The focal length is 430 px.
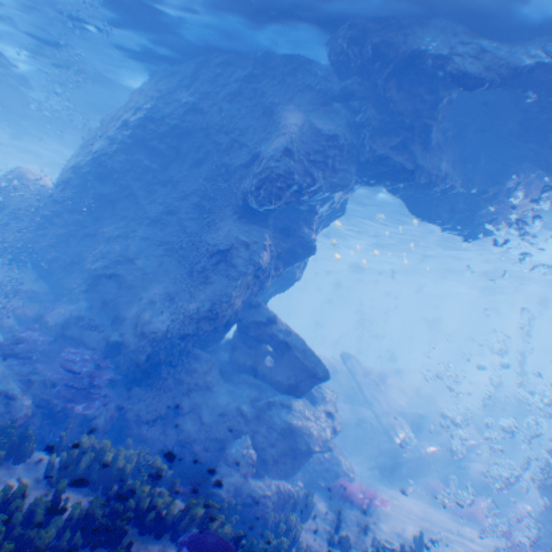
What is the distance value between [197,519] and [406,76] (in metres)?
10.7

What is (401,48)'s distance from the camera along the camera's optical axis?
32.1 feet

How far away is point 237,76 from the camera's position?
12479 millimetres

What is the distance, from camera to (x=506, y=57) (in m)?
8.87

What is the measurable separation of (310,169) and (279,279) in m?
6.00

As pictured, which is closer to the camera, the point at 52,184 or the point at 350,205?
the point at 52,184

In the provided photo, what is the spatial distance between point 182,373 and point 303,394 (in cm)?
353

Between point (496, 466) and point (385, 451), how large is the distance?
5.45 meters

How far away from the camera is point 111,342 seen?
1236 centimetres

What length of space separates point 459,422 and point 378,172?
18.2 m

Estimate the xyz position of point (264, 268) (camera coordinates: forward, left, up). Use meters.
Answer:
(13.21, 0.37, 0.31)

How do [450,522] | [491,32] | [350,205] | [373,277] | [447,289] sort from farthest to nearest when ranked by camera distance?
1. [373,277]
2. [447,289]
3. [350,205]
4. [450,522]
5. [491,32]

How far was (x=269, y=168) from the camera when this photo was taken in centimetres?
1114

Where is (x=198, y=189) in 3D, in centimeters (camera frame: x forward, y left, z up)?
(1344, 248, 283)

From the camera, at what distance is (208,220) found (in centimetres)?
1339

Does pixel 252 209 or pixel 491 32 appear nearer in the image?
pixel 491 32

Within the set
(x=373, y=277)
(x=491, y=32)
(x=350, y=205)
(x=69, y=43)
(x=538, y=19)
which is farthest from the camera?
(x=373, y=277)

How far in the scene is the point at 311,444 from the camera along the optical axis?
12141mm

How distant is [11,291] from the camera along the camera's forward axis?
46.8 ft

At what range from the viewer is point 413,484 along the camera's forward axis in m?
20.1

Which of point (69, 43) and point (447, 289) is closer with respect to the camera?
point (69, 43)

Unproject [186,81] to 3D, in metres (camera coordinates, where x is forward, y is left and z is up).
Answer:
(13.18, 2.89, 6.33)

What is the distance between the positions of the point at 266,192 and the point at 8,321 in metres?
8.92
